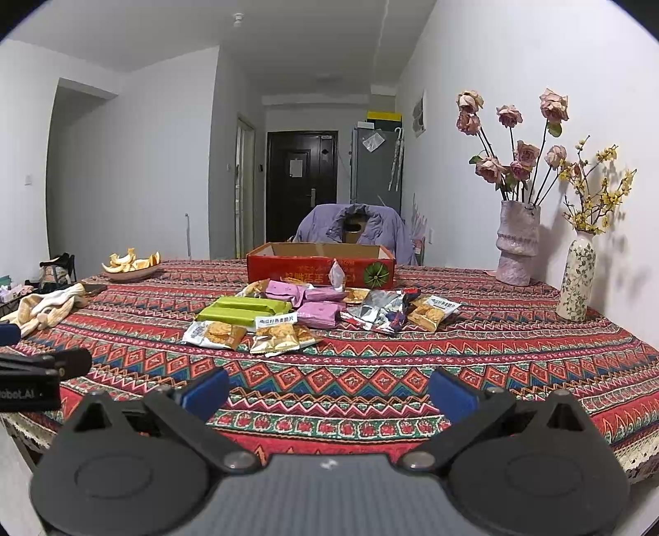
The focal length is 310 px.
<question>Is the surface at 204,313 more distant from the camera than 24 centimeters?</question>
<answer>yes</answer>
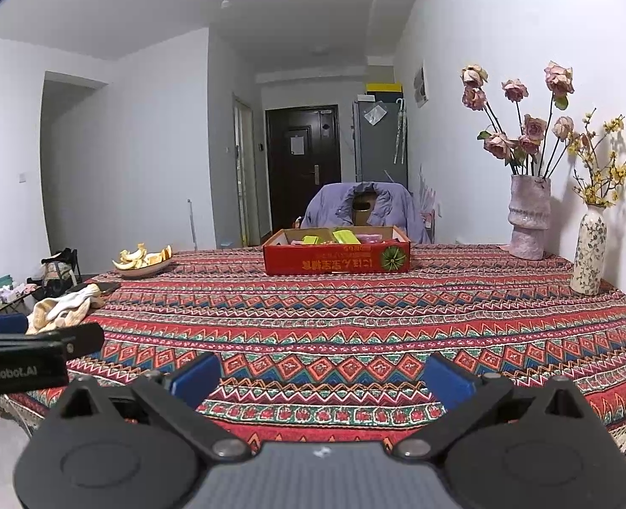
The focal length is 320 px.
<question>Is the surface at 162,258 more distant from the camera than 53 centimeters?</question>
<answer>yes</answer>
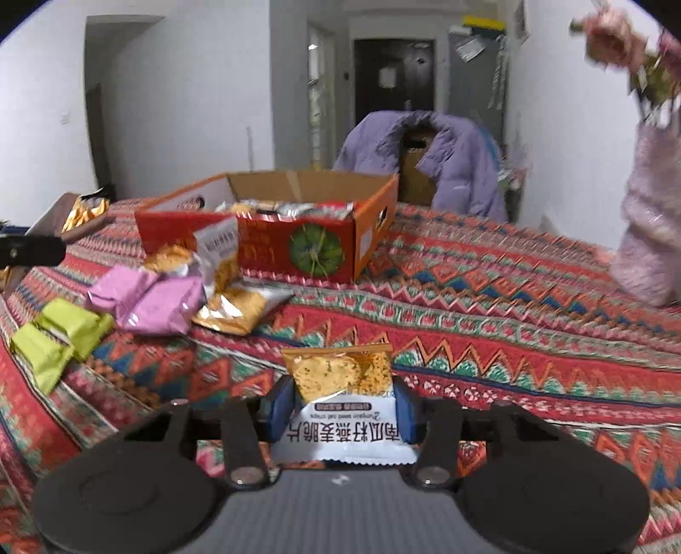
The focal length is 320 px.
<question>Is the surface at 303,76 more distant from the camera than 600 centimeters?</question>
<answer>no</answer>
